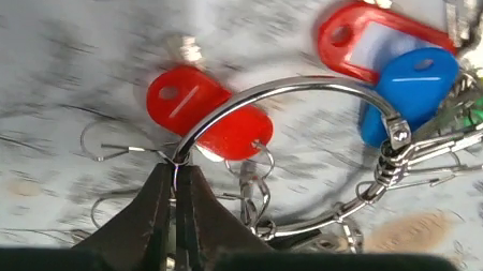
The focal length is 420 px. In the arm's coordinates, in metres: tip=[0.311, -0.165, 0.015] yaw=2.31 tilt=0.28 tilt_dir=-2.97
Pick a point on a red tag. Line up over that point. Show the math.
Red tag: at (357, 18)
Going straight down, the gripper lands at: (170, 162)
Error right in the image ≈ 0.055 m
Error up in the image ≈ 0.056 m
Image right, in the arm's axes = (cos(yaw), sin(yaw)) = (cos(2.31), sin(2.31)) = (-0.674, 0.739)
Image up, in the arm's axes = (-sin(yaw), cos(yaw)) = (-0.739, -0.674)
Move = error right × image right + error up × image up = 0.055 × (-0.674, 0.739) + 0.056 × (-0.739, -0.674) = (-0.078, 0.003) m
Goal = tip + move = (0.311, -0.165) + (-0.078, 0.003) = (0.233, -0.162) m
Length of the move = √((-0.078)² + 0.003²) = 0.078 m
Already lined up (within 0.02 m)? 0.078 ≥ 0.02, so no
